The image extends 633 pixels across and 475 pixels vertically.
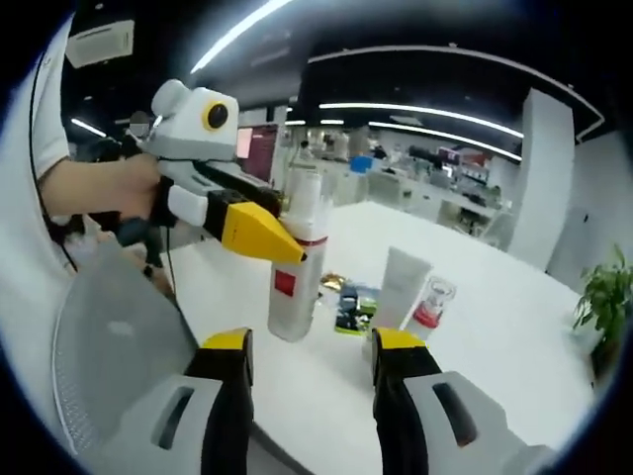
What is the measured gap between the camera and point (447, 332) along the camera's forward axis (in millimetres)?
341

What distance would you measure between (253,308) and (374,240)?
0.50 metres

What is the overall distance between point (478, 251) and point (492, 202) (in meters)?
3.48

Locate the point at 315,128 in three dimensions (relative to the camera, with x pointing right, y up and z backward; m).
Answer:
(0.054, 2.979, -5.124)

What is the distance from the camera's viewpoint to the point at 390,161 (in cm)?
499.7

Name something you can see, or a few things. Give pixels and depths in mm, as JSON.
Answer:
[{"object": "red square label", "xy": [285, 284], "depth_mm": 130}, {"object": "white table", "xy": [475, 327], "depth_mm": 343}, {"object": "white squeeze tube", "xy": [400, 289], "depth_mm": 249}]

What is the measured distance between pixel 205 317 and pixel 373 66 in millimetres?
4184

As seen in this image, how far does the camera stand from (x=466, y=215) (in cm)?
253.7

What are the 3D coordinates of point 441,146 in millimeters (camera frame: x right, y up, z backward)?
(3189, 2265, -4130)

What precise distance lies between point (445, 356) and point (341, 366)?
20.1cm

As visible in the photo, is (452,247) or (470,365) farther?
(452,247)

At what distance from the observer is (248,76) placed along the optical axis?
592mm

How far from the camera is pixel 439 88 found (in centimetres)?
259.3

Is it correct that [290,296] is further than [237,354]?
Yes

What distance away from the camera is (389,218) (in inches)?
39.98

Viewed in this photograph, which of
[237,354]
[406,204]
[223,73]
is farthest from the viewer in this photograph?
[406,204]

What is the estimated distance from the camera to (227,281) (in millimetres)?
451

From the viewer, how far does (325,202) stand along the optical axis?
0.402ft
